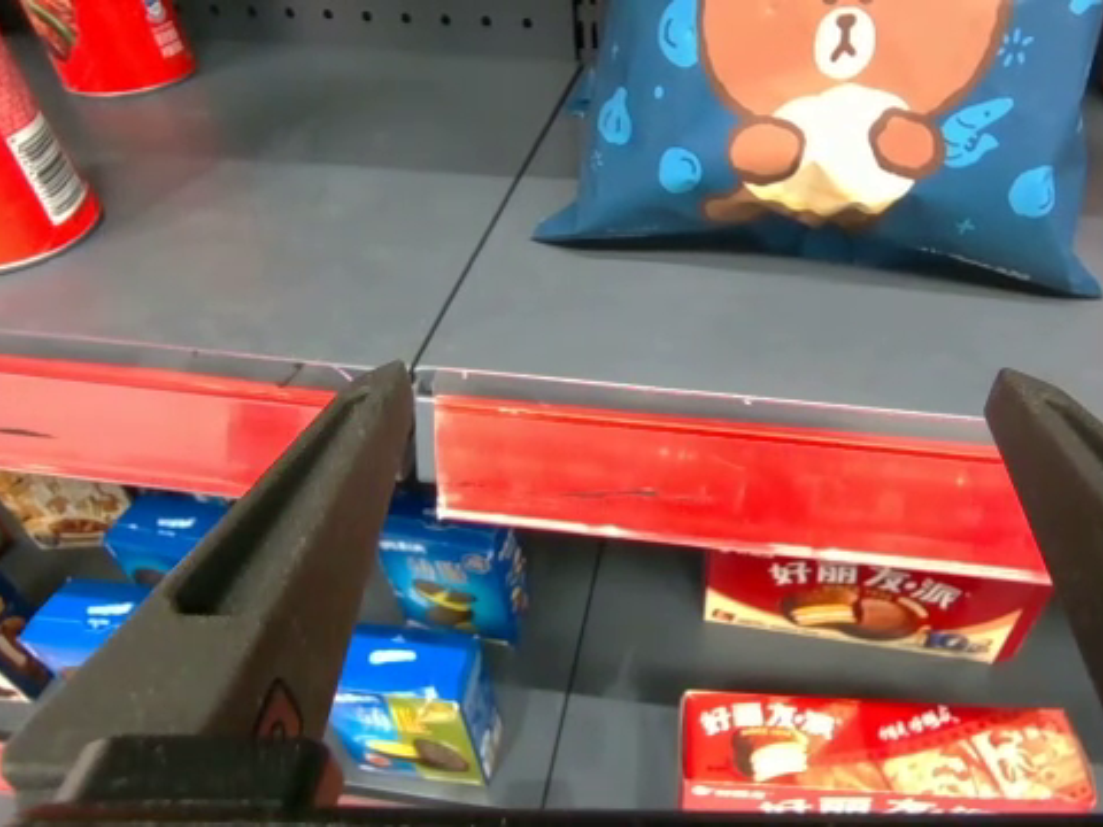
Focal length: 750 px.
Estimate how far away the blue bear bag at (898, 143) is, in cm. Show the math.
Physical size: about 17.2 cm
Edges: (587, 136), (1083, 148)
Size in pixels = sqrt((1083 - 587)^2 + (148 - 136)^2) = 496 px
Distance from the camera = focal length * physical size / size in pixels = 750 * 17.2 / 496 = 26.0 cm
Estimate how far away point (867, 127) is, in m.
0.256
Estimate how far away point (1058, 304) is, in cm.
27.6
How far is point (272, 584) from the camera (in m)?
0.077
